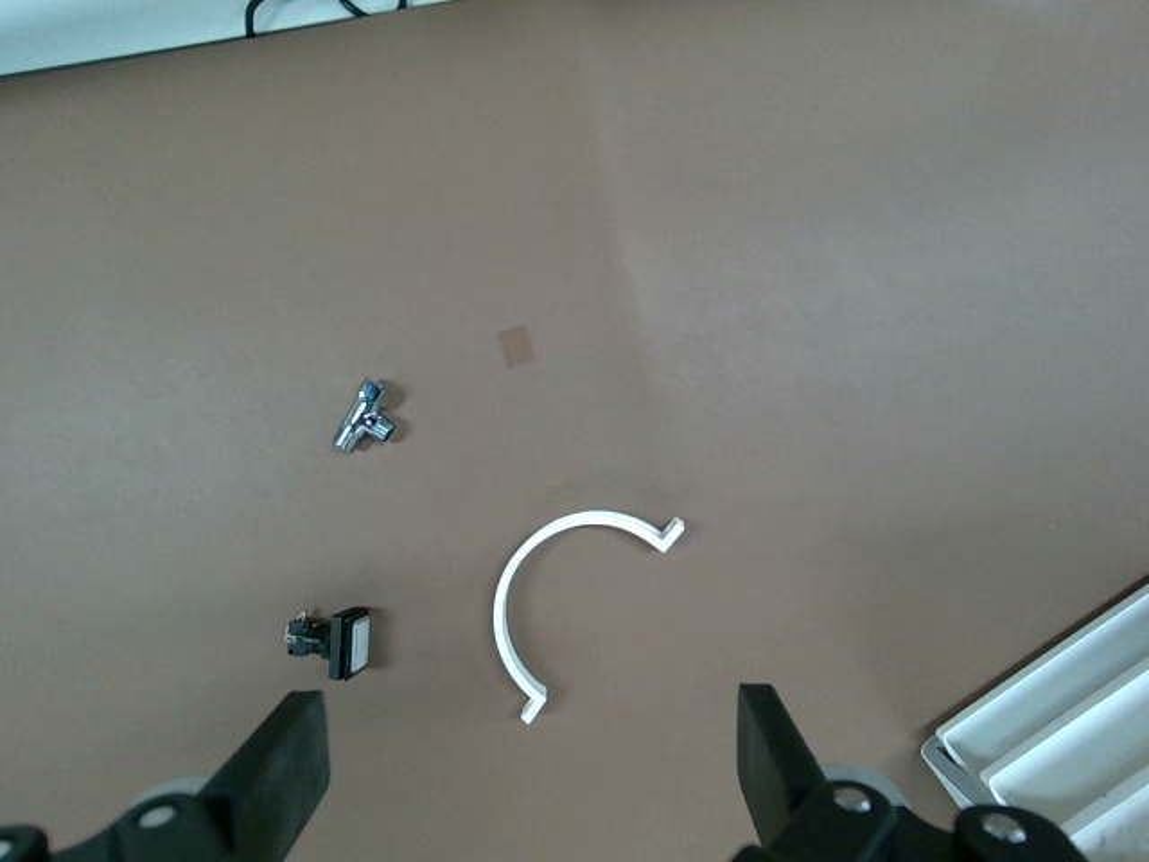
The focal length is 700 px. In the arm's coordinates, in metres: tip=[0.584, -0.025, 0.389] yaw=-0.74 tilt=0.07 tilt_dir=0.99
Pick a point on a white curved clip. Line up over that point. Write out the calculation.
White curved clip: pixel (659, 539)
Where the gripper would land: (574, 507)
Offset right in the picture ≈ 0.065 m
Offset up in the picture ≈ -0.024 m
Picture right, in the arm's axes = (cos(yaw), sin(yaw)) = (cos(-0.74), sin(-0.74)) = (0.738, -0.674)
Picture up, in the arm's axes = (-sin(yaw), cos(yaw)) = (0.674, 0.738)
Move = offset right * picture right + offset up * picture up = 0.065 * (0.738, -0.674) + (-0.024) * (0.674, 0.738) = (0.032, -0.062) m
Goal = tip + move = (0.584, -0.025) + (0.032, -0.062) = (0.616, -0.087) m
Length of the move = sqrt(0.032^2 + (-0.062)^2) = 0.070 m
Lined up already (within 0.02 m)? 0.070 >= 0.02, so no
